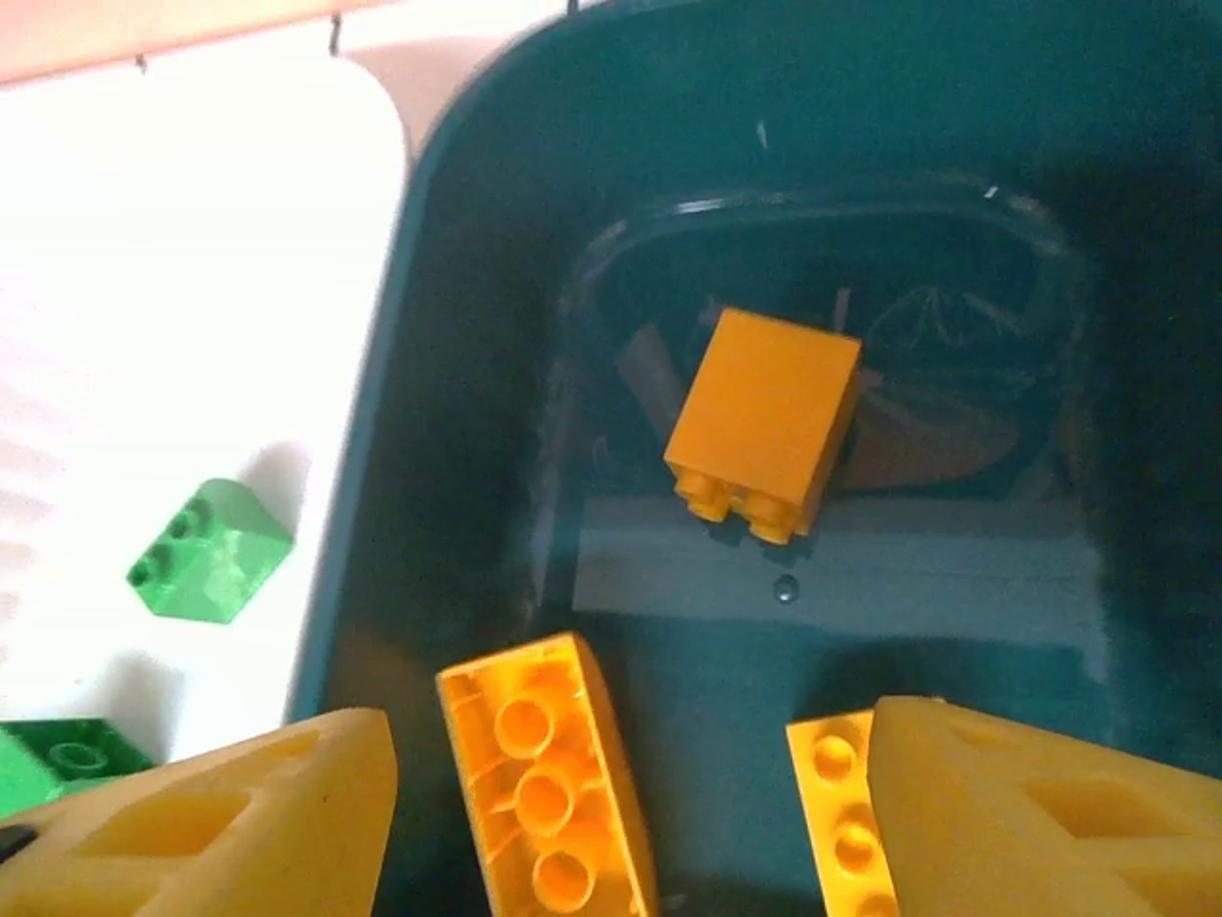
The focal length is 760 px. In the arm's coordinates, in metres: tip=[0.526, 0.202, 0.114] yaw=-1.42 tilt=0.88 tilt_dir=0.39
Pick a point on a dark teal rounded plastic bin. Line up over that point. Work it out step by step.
Dark teal rounded plastic bin: at (480, 289)
Where the gripper would land: (732, 755)
Error right in the picture ≈ -0.048 m
Error up in the picture ≈ 0.107 m
Picture right, in the arm's axes = (cos(yaw), sin(yaw)) = (cos(-1.42), sin(-1.42)) = (0.150, -0.989)
Picture up, in the arm's axes = (-sin(yaw), cos(yaw)) = (0.989, 0.150)
Move = error right × picture right + error up × picture up = -0.048 × (0.150, -0.989) + 0.107 × (0.989, 0.150) = (0.099, 0.064) m
New position = tip + move = (0.526, 0.202) + (0.099, 0.064) = (0.625, 0.266) m
Length of the move = √(0.099² + 0.064²) = 0.118 m
Lined up to begin with (within 0.02 m)? 0.118 ≥ 0.02, so no
